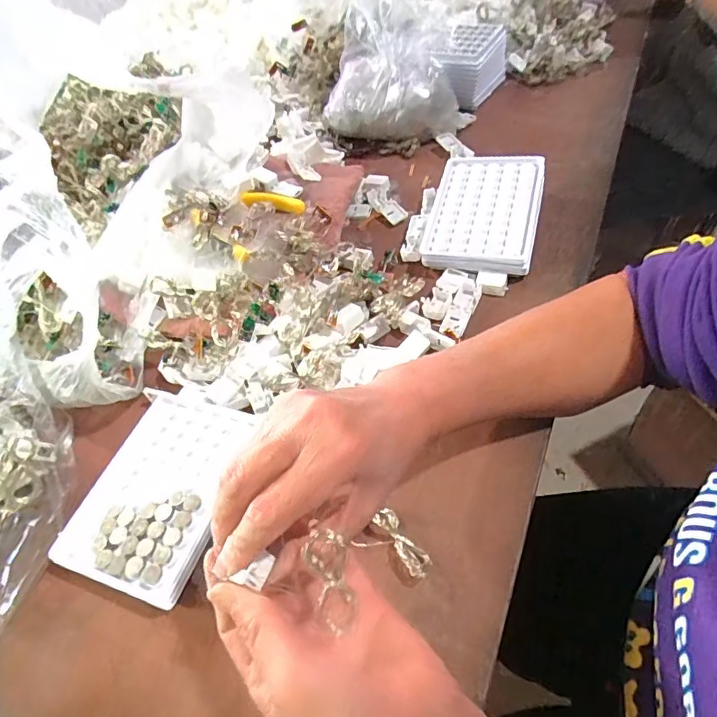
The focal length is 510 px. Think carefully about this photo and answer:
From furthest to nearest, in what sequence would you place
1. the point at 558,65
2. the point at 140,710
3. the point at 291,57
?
the point at 291,57 → the point at 558,65 → the point at 140,710

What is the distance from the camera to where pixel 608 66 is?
24.54 inches

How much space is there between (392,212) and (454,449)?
0.889ft

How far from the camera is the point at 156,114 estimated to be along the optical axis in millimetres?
555

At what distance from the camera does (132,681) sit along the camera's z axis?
30.5 cm

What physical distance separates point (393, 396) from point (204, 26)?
2.610 feet

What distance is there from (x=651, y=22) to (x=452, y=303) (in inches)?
25.21

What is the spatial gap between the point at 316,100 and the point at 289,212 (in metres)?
0.278

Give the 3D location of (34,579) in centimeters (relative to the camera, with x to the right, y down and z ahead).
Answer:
(-21.6, 14.8, 35.5)

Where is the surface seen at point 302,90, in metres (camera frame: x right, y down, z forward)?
(-0.072, -0.352, 0.661)

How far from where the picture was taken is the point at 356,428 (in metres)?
0.241

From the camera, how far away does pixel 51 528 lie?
377mm

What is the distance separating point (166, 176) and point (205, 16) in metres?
0.504

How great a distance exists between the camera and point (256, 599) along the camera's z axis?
0.234 m

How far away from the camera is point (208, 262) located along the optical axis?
0.439 meters

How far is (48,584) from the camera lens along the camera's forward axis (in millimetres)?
352

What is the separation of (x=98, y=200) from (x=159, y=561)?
33.9cm

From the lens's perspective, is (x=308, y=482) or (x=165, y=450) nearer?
(x=308, y=482)

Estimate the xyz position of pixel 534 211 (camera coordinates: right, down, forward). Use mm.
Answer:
(165, -138, 463)

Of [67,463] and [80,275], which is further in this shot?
[67,463]

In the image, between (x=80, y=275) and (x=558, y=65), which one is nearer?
(x=80, y=275)

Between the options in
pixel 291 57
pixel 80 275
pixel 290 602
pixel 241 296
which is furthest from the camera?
pixel 291 57

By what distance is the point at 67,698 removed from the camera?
30.6 cm
